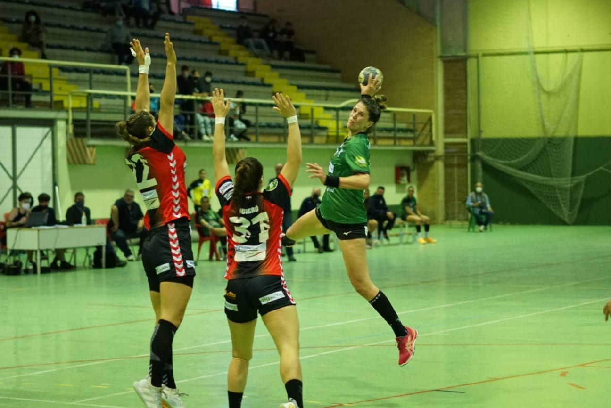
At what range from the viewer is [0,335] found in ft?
37.4

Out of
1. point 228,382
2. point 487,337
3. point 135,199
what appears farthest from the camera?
point 135,199

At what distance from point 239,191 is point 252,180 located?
0.11 metres

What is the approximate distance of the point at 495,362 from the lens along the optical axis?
9091mm

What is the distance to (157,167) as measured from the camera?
696 cm

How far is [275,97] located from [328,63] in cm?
3088

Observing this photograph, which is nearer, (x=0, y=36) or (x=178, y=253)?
(x=178, y=253)

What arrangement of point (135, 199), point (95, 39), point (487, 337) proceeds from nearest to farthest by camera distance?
point (487, 337) < point (135, 199) < point (95, 39)

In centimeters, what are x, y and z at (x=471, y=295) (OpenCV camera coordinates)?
(240, 132, 1441)

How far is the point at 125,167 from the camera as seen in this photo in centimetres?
2554

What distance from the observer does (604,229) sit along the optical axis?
99.6ft

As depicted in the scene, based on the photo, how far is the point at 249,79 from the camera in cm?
3294

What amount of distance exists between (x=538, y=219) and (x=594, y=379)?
2560cm

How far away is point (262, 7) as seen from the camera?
3891 centimetres

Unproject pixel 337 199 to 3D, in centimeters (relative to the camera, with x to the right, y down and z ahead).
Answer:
(28, -4, 873)

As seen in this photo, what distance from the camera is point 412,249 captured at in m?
23.4

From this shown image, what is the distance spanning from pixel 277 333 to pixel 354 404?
155 centimetres

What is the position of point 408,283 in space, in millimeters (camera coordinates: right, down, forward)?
(1645, 1282, 15984)

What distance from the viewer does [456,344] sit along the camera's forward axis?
1011cm

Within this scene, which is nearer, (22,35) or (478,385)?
(478,385)

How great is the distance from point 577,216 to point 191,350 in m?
24.4

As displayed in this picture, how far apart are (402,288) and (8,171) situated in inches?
461
